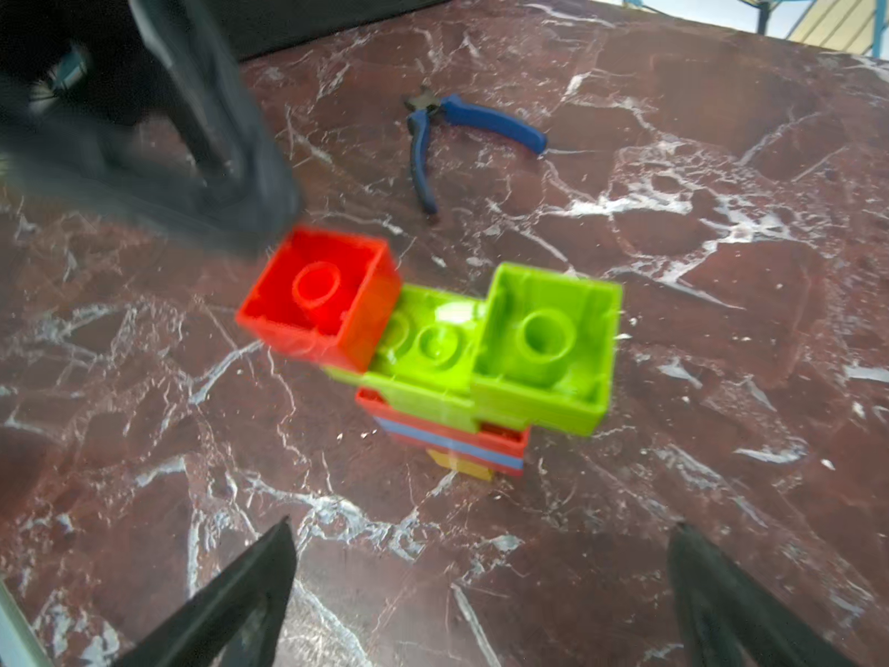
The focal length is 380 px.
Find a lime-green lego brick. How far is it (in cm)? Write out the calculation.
Pixel: (541, 378)
Endpoints: (480, 340), (613, 365)
Span in pixels = √((613 − 480)² + (365 − 340)²) = 135 px
Physical span ≈ 3.2 cm
Depth = focal length × physical span ÷ span in pixels = 380 × 3.2 ÷ 135 = 9.0 cm
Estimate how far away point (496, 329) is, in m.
0.096
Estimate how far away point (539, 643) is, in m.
0.180
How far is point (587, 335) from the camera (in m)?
0.094
